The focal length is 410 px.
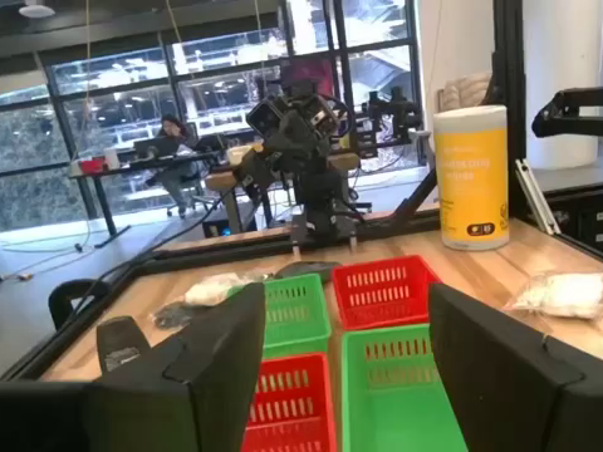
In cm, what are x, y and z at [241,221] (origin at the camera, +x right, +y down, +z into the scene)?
(-32.8, -2.4, 226.4)

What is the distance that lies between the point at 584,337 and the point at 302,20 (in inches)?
159.93

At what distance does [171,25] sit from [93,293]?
4.103 m

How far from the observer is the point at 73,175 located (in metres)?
4.007

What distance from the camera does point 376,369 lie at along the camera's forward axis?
14.15 inches

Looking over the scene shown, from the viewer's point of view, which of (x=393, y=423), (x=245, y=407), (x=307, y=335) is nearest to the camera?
(x=245, y=407)

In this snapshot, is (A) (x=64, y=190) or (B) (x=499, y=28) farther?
(A) (x=64, y=190)

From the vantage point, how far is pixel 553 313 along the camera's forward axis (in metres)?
0.430

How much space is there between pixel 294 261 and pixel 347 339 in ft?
1.238

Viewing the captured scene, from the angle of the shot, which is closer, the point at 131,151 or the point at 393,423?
the point at 393,423

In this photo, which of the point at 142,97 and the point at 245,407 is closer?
the point at 245,407

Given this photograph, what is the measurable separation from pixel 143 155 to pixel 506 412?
4272 millimetres

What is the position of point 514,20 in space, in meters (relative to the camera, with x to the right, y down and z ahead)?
(0.348, -0.336, 0.651)

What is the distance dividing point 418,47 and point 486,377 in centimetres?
420.0

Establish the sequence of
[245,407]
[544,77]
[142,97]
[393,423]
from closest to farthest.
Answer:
[245,407]
[393,423]
[544,77]
[142,97]

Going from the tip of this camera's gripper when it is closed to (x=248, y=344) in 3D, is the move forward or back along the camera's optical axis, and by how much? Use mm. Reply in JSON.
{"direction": "back", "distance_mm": 25}

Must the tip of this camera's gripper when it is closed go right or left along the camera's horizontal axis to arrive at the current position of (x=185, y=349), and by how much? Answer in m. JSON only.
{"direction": "left", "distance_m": 0.033}

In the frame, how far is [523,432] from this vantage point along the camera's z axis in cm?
6.5

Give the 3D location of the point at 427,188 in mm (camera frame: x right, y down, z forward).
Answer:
(233, -68, 744)

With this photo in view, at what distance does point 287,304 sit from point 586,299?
1.107 feet

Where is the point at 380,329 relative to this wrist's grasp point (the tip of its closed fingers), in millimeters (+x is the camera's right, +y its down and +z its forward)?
(55, 71, 247)

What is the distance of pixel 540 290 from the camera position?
0.476 meters

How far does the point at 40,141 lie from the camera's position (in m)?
4.384

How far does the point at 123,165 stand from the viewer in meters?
3.996

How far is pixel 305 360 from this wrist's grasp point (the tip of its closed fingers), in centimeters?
25.1

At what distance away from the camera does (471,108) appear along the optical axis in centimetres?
61.5

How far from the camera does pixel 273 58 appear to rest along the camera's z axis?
156.47 inches
